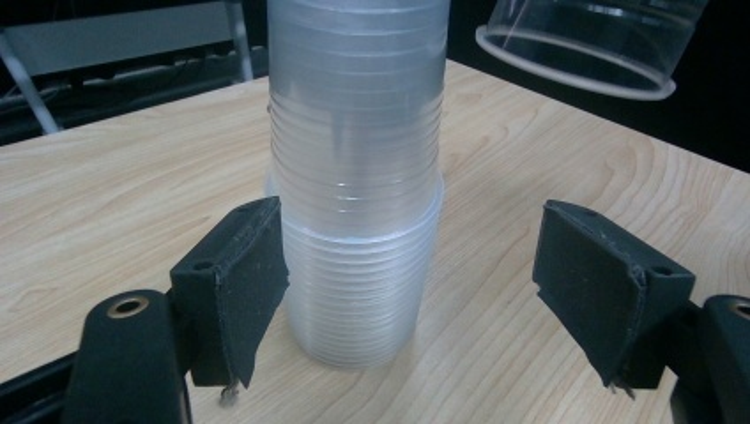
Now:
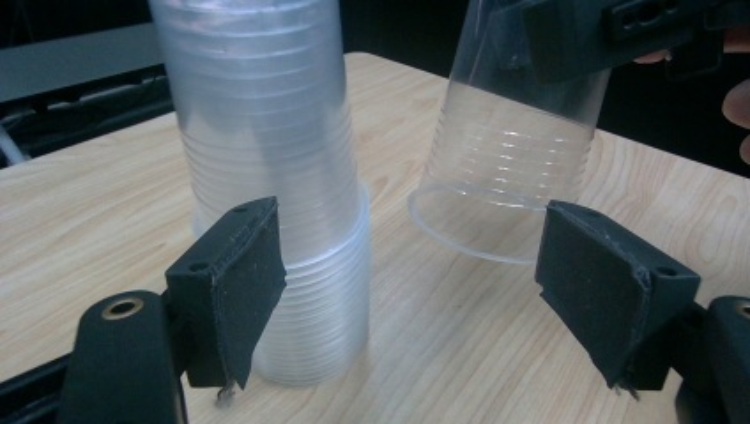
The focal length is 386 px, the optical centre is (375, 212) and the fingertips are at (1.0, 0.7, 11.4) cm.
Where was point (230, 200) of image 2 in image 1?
[307, 172]
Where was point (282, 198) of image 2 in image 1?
[360, 170]
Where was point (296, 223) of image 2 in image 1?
[374, 196]
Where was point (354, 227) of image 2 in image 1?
[426, 212]
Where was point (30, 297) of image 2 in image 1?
[81, 258]
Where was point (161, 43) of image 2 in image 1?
[271, 14]
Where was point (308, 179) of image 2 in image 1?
[390, 154]
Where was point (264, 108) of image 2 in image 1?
[360, 87]
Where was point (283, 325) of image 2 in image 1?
[338, 303]
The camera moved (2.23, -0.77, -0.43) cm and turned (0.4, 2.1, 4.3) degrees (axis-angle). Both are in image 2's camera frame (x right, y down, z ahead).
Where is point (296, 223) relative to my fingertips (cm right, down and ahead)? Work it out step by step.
In image 1: (374, 196)
Lens distortion: small
Corrected for the turn = (374, 196) rotated by (-0.4, -2.1, -4.3) degrees = (359, 199)
Disparity in x = 359 − 296 = 63 px
Pixels from centre = 359 − 375 = -16 px
Depth = (focal length × move right − pixels from centre × move ahead) ÷ disparity = (386 × 2.23 − (-16) × (-0.43)) ÷ 63 = (860.78 − 6.88) ÷ 63 = 853.9 ÷ 63 = 13.6 cm
Right of the camera = (x − centre x) × depth ÷ focal length = (296 − 375) × 13.6 ÷ 386 = -2.8 cm
Down from the camera = (y − centre y) × depth ÷ focal length = (223 − 212) × 13.6 ÷ 386 = 0.4 cm
From the fingertips = (right, down, depth) − fingertips = (-2.8, 0.4, 13.6) − (1.0, 0.7, 11.4) = (-3.8, -0.3, 2.2) cm
Between the fingers? no
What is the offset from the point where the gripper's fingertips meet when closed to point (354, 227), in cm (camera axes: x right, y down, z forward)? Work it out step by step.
In image 1: (426, 212)
Lens distortion: small
Corrected for the turn = (426, 212) rotated by (-0.4, -2.1, -4.3) degrees = (412, 211)
Disparity in x = 412 − 354 = 58 px
Pixels from centre = 412 − 375 = 37 px
Depth = (focal length × move right − pixels from centre × move ahead) ÷ disparity = (386 × 2.23 − 37 × (-0.43)) ÷ 58 = (860.78 − (-15.91)) ÷ 58 = 876.69 ÷ 58 = 15.1 cm
Right of the camera = (x − centre x) × depth ÷ focal length = (354 − 375) × 15.1 ÷ 386 = -0.8 cm
Down from the camera = (y − centre y) × depth ÷ focal length = (227 − 212) × 15.1 ÷ 386 = 0.6 cm
From the fingertips = (right, down, depth) − fingertips = (-0.8, 0.6, 15.1) − (1.0, 0.7, 11.4) = (-1.8, -0.1, 3.7) cm
Between the fingers? no
